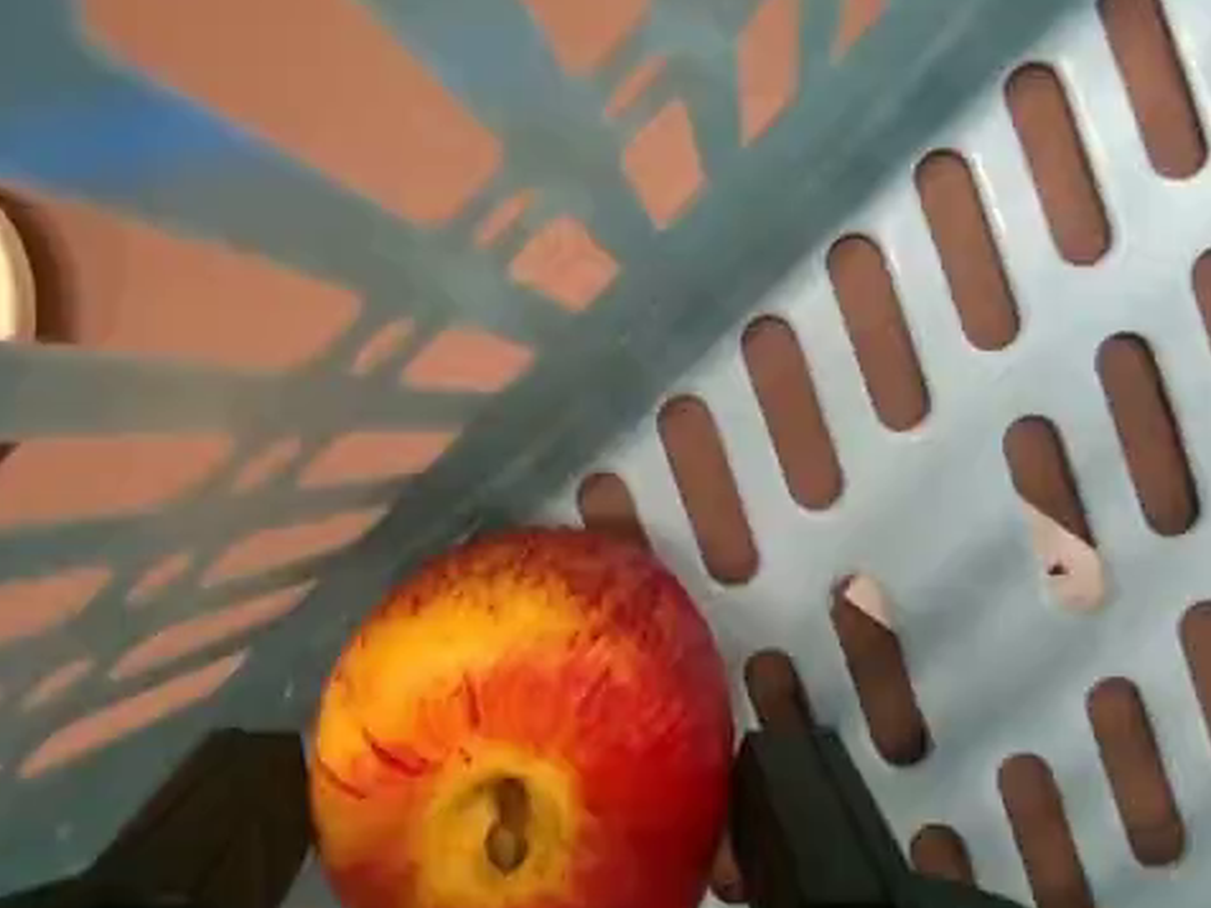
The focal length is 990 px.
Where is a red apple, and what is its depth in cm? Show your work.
Location: (515, 771)
Endpoints: (312, 795), (728, 745)
Size in pixels = sqrt((728 - 312)**2 + (795 - 745)**2) = 419 px
Real size ~ 5.5 cm
Depth = focal length * real size / size in pixels = 990 * 5.5 / 419 = 13.0 cm
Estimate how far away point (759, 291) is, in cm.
18.5
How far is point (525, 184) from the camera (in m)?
0.103
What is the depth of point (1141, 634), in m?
0.182
